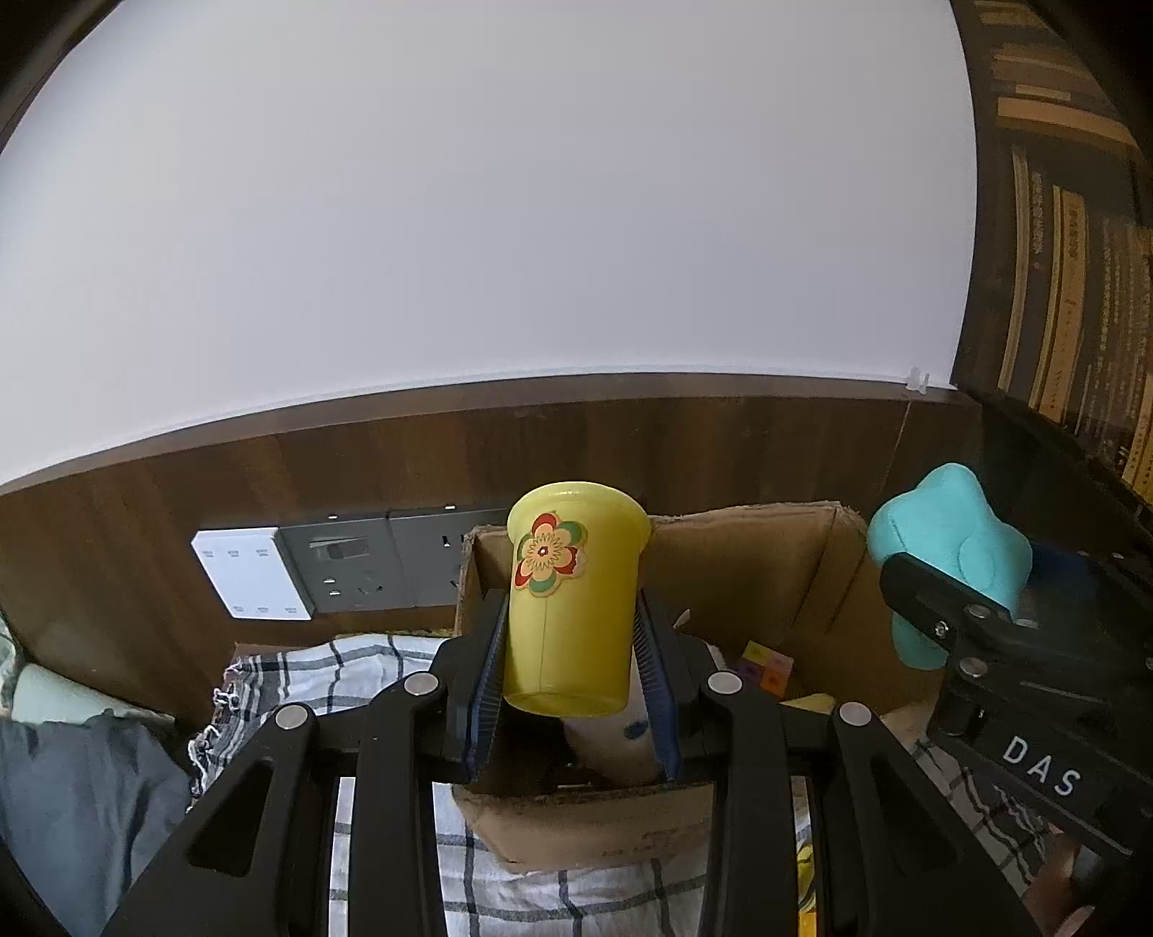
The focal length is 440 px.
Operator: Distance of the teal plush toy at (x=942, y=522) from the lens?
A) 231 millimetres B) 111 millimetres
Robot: B)
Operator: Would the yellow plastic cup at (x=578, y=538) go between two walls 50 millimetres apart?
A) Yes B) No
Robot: A)
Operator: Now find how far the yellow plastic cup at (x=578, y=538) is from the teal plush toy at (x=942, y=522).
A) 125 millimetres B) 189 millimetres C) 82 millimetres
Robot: A)
